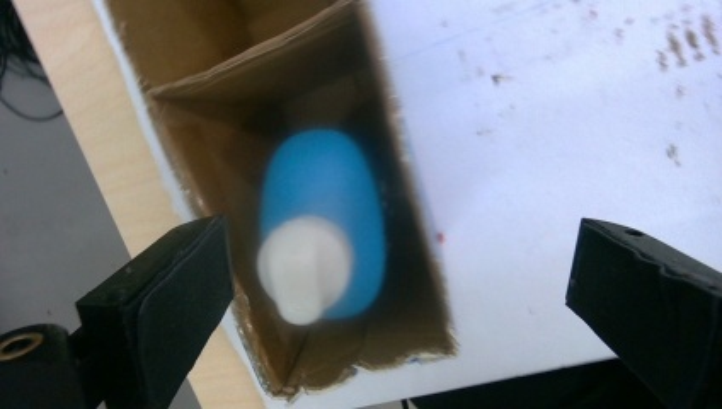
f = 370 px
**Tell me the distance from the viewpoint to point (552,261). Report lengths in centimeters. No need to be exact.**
31 cm

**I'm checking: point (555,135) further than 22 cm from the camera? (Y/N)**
Y

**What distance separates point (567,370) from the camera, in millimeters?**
327 mm

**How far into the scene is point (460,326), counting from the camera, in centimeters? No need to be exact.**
33 cm

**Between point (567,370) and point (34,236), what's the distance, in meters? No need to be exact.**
1.51 m

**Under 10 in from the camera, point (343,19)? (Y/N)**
Y

